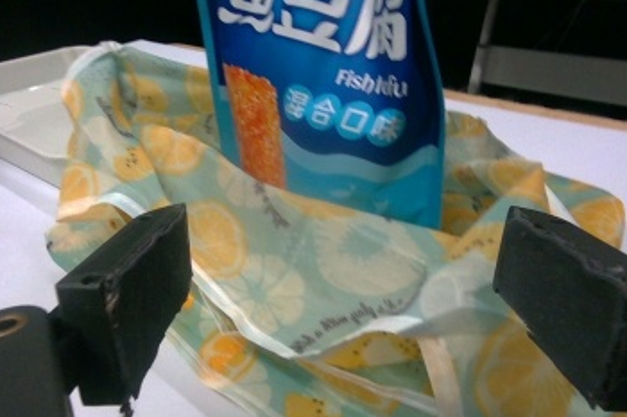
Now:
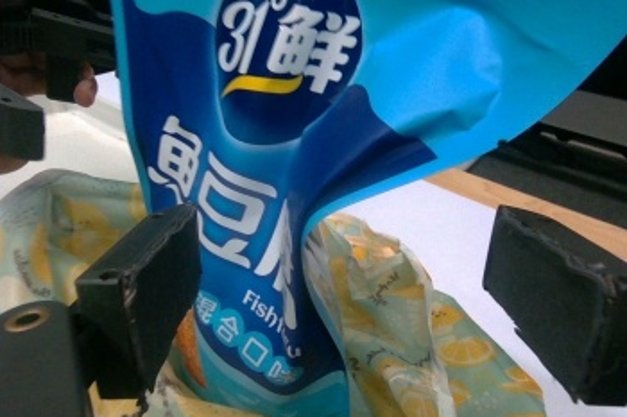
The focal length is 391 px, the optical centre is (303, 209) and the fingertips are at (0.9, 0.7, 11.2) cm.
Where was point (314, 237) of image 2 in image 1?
out of view
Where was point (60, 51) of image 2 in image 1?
out of view
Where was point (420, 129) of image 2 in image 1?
out of view
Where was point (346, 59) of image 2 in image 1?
out of view
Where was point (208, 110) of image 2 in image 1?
out of view
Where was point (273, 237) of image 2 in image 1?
[362, 13]
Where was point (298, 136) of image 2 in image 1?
out of view
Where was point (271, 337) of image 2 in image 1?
[370, 101]
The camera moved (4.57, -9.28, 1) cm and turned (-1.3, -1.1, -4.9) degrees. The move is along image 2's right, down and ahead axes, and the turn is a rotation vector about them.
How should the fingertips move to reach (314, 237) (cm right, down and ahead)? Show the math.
Match in image 1: out of view, so can't triangulate
Estimated depth ≈ 13.2 cm
Right of the camera = (x − centre x) × depth / focal length = (314 − 303) × 13.2 / 391 = 0.4 cm
Down from the camera = (y − centre y) × depth / focal length = (237 − 209) × 13.2 / 391 = 0.9 cm
From the fingertips = (right, down, depth) − fingertips = (0.4, 0.9, 13.2) − (0.9, 0.7, 11.2) = (-0.5, 0.2, 2.0) cm
Would the fingertips close on that exact spot? no
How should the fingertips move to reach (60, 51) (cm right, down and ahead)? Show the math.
Match in image 1: out of view, so can't triangulate
Estimated depth ≈ 21.0 cm
Right of the camera ≈ -13.3 cm
Down from the camera ≈ -8.6 cm
From the fingertips = (right, down, depth) − fingertips = (-13.3, -8.6, 21.0) − (0.9, 0.7, 11.2) = (-14.2, -9.3, 9.8) cm
Would the fingertips close on that exact spot? no
